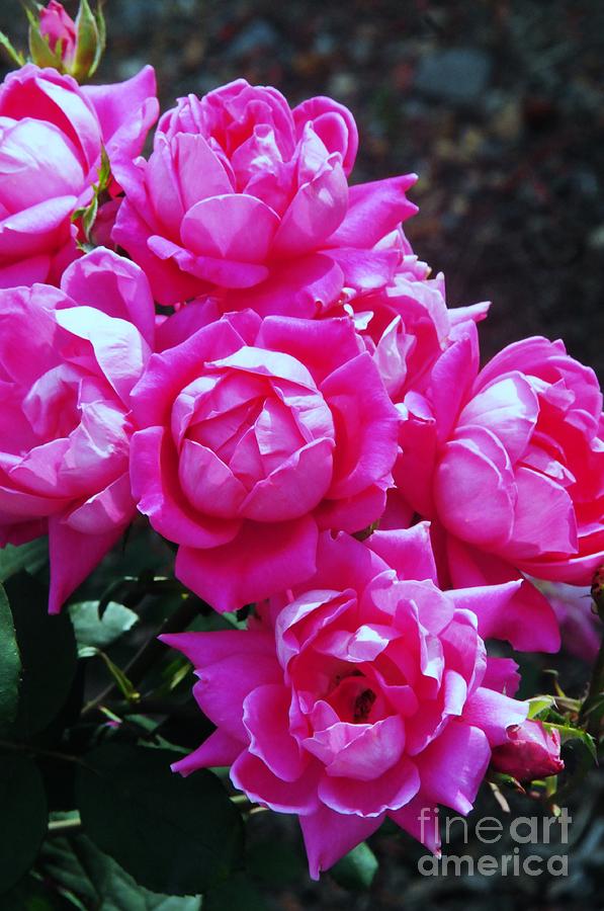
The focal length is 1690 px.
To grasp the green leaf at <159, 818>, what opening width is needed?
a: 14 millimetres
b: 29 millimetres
b
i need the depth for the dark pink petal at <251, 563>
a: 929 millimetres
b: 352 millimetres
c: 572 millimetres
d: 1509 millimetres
b
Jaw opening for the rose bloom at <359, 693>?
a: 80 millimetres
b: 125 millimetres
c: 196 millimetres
a
